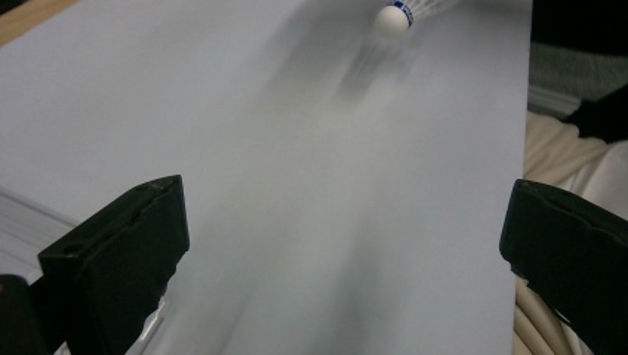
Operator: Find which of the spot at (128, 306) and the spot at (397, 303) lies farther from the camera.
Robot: the spot at (397, 303)
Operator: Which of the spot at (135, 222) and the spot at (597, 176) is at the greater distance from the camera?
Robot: the spot at (597, 176)
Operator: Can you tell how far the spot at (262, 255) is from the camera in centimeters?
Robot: approximately 20.8 cm
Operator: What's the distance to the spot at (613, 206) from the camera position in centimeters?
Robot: approximately 25.5 cm
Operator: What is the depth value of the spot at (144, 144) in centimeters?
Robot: approximately 25.8 cm
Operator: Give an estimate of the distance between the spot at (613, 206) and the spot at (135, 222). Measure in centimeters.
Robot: approximately 33.5 cm
